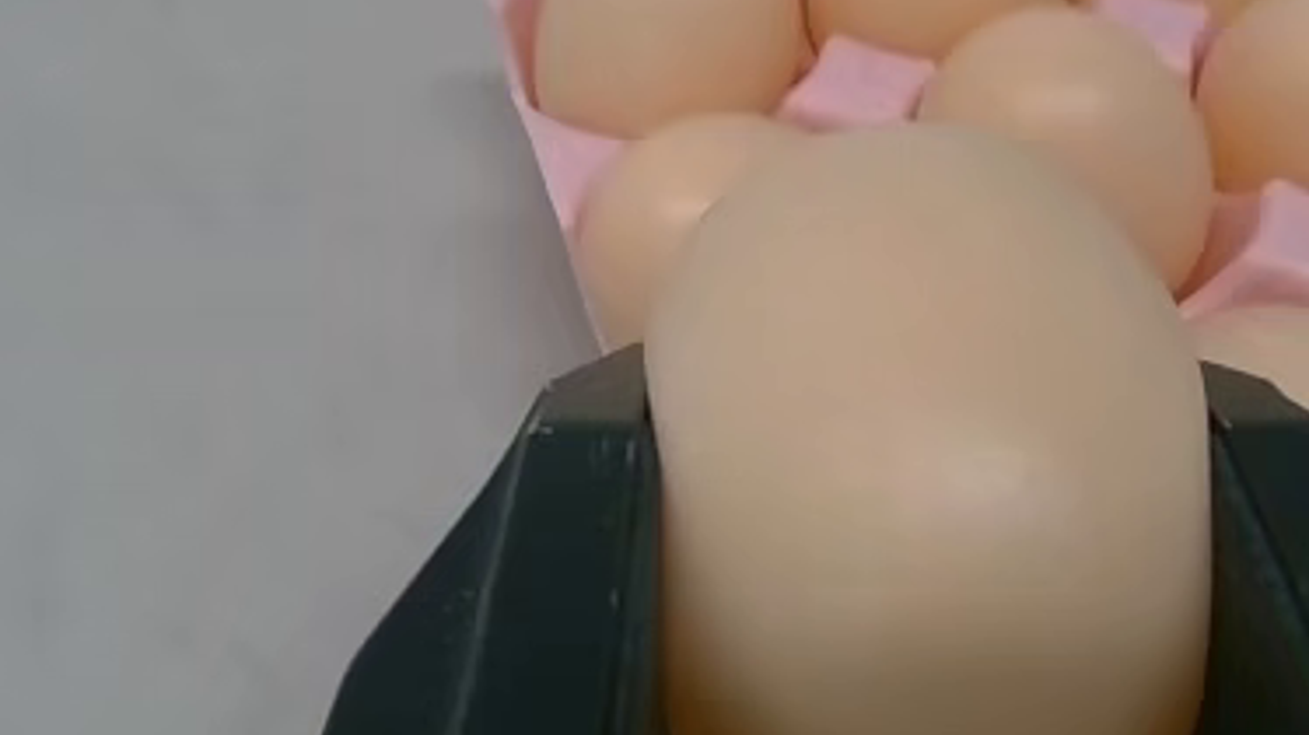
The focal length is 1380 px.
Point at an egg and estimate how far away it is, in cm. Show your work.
Pixel: (925, 505)
Opposite edges: (667, 521), (1208, 482)
Apparent size = √((1208 - 667)² + (521 - 482)²) = 542 px
Actual size ≈ 3.1 cm
Depth = focal length · actual size / apparent size = 1380 · 3.1 / 542 = 7.9 cm
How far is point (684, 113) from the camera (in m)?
0.186
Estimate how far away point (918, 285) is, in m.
0.082
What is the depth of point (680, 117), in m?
0.186
